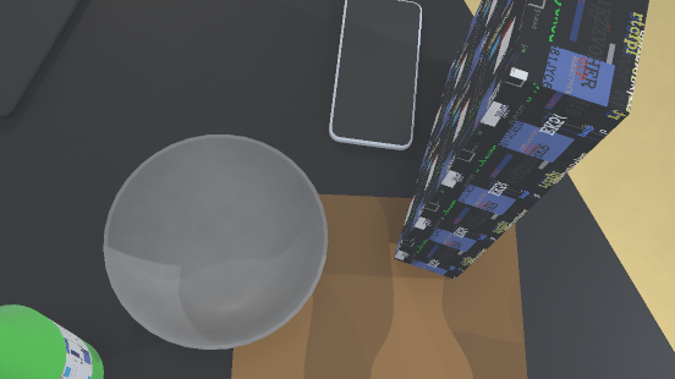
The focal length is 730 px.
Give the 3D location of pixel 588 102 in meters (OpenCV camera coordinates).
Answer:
(0.110, -0.038, 0.322)

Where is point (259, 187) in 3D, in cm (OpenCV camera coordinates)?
(-6.5, -0.2, 61.9)

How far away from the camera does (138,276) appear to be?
57.9 cm

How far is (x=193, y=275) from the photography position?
0.605m

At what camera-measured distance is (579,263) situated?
0.642 meters

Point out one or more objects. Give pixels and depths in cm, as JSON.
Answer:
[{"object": "box", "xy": [543, 49], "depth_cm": 32.7}, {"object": "bottle", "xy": [10, 357], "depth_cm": 41.0}, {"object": "bowl", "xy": [215, 241], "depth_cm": 61.6}, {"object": "phone", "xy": [377, 72], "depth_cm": 67.9}]

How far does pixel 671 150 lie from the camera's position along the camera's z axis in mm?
1538

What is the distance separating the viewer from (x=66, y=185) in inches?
24.63

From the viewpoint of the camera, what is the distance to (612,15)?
33.7cm

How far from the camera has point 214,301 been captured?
599 millimetres

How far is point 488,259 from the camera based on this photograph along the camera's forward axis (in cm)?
63.6
